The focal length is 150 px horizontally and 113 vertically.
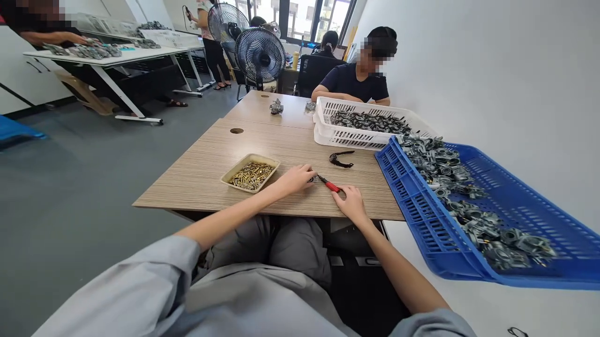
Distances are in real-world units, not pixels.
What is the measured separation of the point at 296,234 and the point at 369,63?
1.57 m

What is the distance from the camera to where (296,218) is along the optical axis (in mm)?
642

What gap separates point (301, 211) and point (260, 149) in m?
0.87

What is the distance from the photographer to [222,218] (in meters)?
0.21

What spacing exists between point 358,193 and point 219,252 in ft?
1.71

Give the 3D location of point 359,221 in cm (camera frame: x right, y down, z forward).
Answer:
(15.6, 19.6, 40.8)

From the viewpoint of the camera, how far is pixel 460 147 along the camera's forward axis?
0.80 metres

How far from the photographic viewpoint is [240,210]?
0.757 ft

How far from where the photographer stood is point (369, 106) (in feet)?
3.76

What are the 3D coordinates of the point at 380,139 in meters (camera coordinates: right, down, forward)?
(0.379, -0.180, 0.723)

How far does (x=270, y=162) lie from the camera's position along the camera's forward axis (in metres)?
0.56

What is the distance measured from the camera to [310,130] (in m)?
1.09

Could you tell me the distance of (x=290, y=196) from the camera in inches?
19.74

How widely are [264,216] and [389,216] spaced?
1.570 feet

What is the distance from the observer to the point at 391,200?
55.8 cm

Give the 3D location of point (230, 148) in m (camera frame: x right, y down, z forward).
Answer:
(-0.603, -0.210, 1.227)
